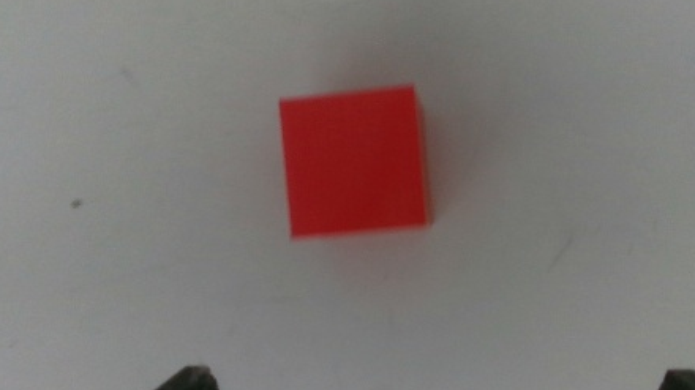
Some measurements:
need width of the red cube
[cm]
about 4.7 centimetres
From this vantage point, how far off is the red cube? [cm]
about 23.7 centimetres
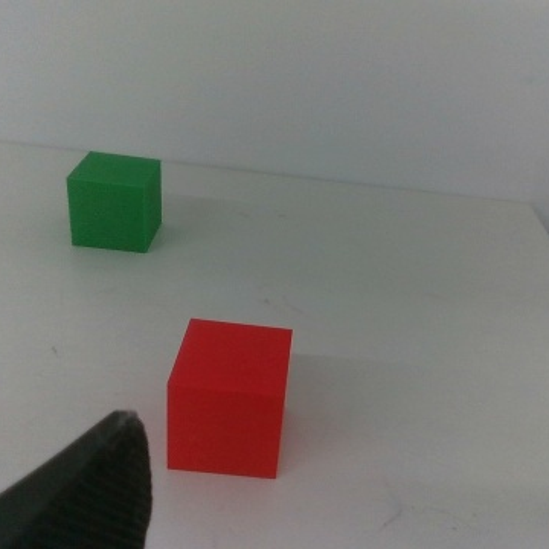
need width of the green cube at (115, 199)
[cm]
about 6.2 centimetres
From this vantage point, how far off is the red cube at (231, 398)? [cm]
about 29.8 centimetres
